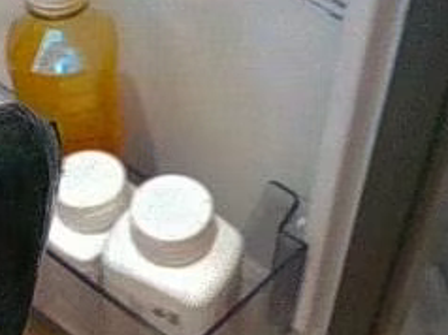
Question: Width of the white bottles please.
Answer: Roughly 66 millimeters

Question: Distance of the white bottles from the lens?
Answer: Roughly 372 millimeters

